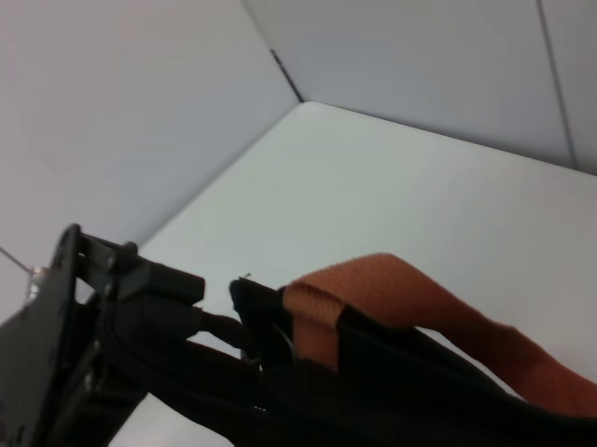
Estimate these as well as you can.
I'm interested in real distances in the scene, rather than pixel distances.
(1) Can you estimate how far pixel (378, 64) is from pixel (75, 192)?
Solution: 37.3 centimeters
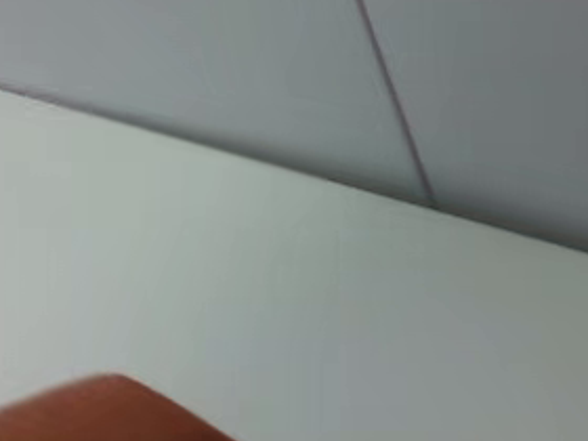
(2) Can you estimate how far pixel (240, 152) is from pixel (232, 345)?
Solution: 13.3 centimeters
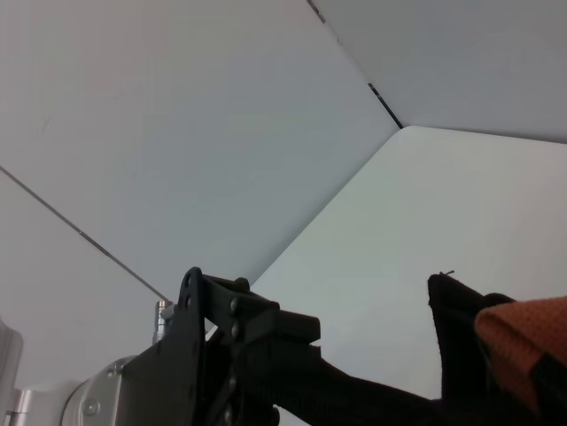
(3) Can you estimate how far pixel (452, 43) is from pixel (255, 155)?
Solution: 28.2 centimeters
